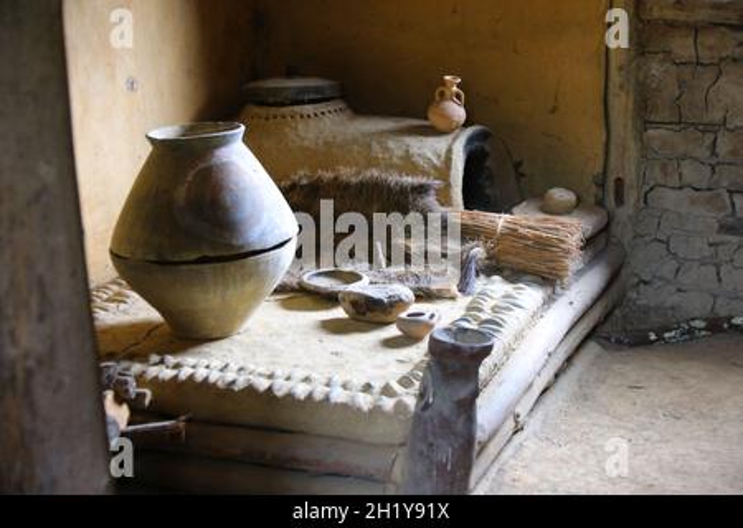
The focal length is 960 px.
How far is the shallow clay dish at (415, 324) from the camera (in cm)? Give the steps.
Opposite edges: (395, 320), (438, 320)
Physical span ≈ 15.3 cm
Apparent span = 438 - 395 = 43 px
Distance = focal length · physical span / apparent span = 960 · 15.3 / 43 = 341.6 cm
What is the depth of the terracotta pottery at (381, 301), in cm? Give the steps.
Opposite edges: (338, 300), (415, 300)
Physical span ≈ 28.7 cm
Apparent span = 415 - 338 = 77 px
Distance = focal length · physical span / apparent span = 960 · 28.7 / 77 = 357.8 cm
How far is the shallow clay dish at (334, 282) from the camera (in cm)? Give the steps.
Opposite edges: (298, 281), (369, 281)
Physical span ≈ 29.6 cm
Apparent span = 369 - 298 = 71 px
Distance = focal length · physical span / apparent span = 960 · 29.6 / 71 = 400.2 cm
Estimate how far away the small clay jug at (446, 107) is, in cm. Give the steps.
Opposite edges: (446, 74), (446, 132)
Physical span ≈ 27.4 cm
Apparent span = 132 - 74 = 58 px
Distance = focal length · physical span / apparent span = 960 · 27.4 / 58 = 453.5 cm
